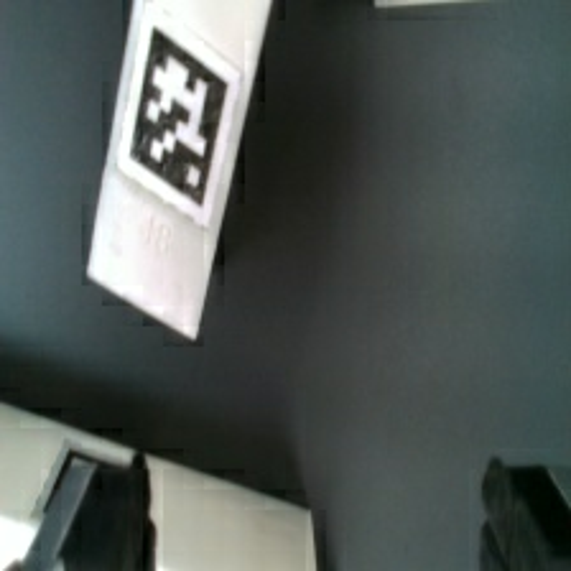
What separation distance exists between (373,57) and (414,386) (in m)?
0.072

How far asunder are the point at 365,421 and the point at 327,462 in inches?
0.70

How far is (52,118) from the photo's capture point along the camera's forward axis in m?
0.130

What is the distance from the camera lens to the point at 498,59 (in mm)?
137

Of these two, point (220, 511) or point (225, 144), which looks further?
point (220, 511)

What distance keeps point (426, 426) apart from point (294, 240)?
0.228 feet

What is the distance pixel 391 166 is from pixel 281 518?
8.6cm

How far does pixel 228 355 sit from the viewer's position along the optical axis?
0.149 meters

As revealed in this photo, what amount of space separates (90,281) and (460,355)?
0.137 m

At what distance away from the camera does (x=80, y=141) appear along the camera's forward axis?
0.132 m

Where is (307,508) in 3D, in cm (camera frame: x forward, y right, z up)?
(16.4, 0.7, -5.2)

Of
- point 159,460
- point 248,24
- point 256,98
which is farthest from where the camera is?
point 159,460

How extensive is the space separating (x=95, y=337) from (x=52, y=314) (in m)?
0.015

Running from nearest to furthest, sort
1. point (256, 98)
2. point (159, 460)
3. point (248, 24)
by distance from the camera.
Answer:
point (248, 24)
point (256, 98)
point (159, 460)

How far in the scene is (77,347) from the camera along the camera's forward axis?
0.144m

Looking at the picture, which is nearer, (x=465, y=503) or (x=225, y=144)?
(x=225, y=144)

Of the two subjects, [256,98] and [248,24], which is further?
[256,98]

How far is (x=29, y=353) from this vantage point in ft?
0.471

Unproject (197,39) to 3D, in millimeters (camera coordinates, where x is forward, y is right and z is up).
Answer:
(101, -23, 34)

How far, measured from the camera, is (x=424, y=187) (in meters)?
0.143

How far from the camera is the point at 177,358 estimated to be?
14.8cm

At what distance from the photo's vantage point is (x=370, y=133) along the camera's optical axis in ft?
0.454

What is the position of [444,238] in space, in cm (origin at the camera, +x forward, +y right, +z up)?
(14.7, 5.7, 0.9)
